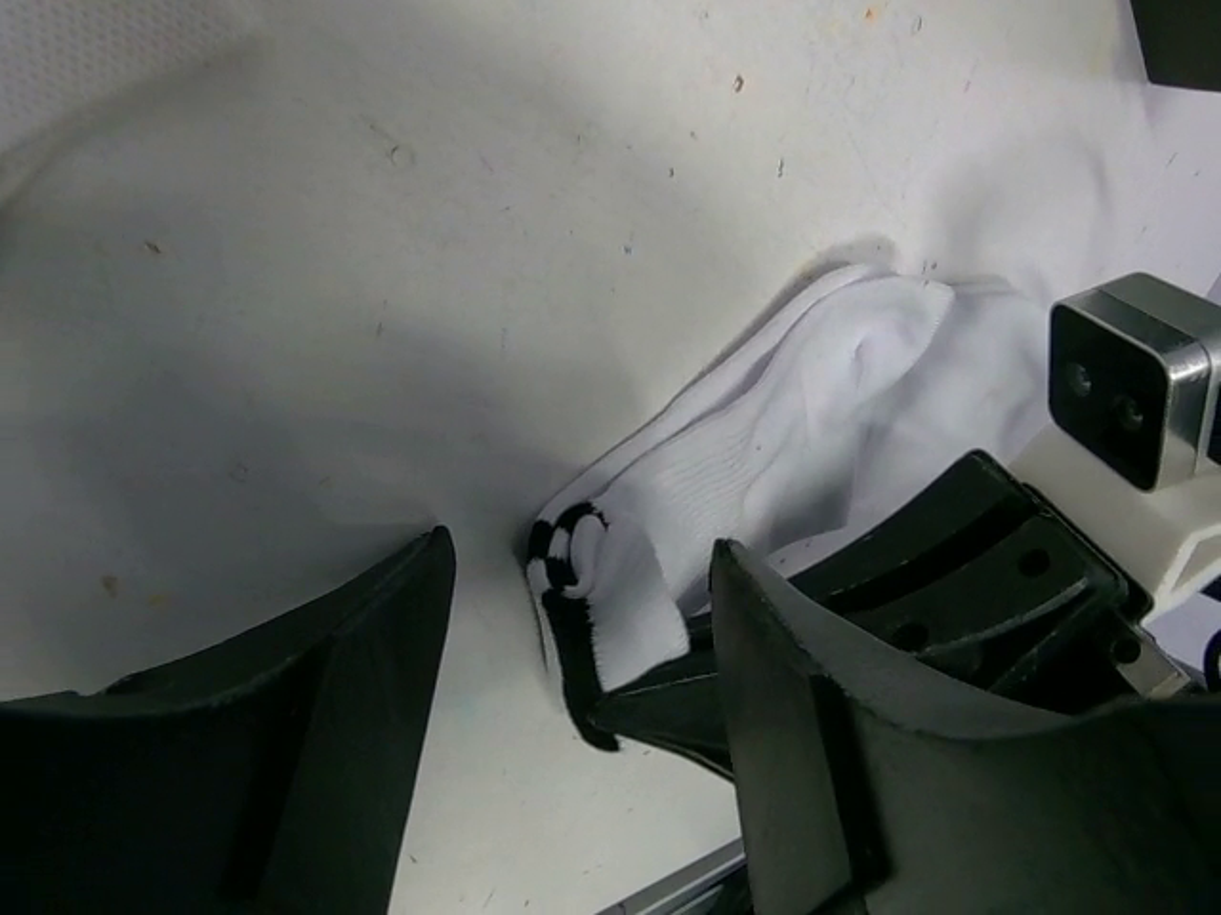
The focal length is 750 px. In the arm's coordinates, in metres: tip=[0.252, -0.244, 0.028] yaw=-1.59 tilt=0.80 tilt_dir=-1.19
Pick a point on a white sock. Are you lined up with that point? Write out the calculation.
White sock: at (752, 456)
Where the gripper would land if lowered vertically: (515, 504)
Error right in the image: about 0.076 m
Error up in the image: about -0.019 m, after correcting for the viewing angle (in raw pixels, the point is above the landing spot)
Image right, in the arm's axes = (cos(yaw), sin(yaw)) = (cos(-1.59), sin(-1.59)) = (-0.019, -1.000)
Image up, in the arm's axes = (-sin(yaw), cos(yaw)) = (1.000, -0.019)
Move = error right * image right + error up * image up = 0.076 * (-0.019, -1.000) + (-0.019) * (1.000, -0.019) = (-0.020, -0.076) m
New position = tip + move = (0.252, -0.244) + (-0.020, -0.076) = (0.232, -0.320) m
Distance to move = sqrt((-0.020)^2 + (-0.076)^2) = 0.079 m
Lined up (within 0.02 m)? 0.079 >= 0.02, so no
